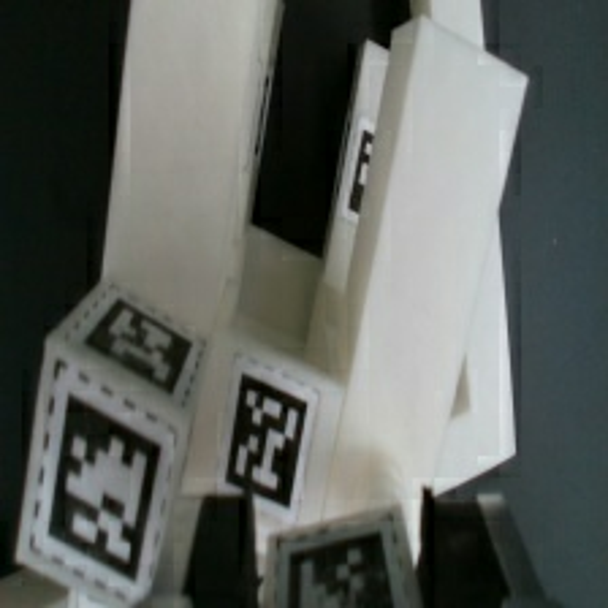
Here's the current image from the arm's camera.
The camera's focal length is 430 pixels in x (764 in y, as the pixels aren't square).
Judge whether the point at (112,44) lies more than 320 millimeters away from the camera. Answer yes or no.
no

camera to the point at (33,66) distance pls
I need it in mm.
About 198 millimeters.

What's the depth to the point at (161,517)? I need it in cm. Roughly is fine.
About 9 centimeters.

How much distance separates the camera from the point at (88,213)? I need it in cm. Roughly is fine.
21 centimeters or so.

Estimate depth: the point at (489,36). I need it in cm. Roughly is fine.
20 centimeters, roughly.

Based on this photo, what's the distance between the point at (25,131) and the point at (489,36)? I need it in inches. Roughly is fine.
That's roughly 9 inches.

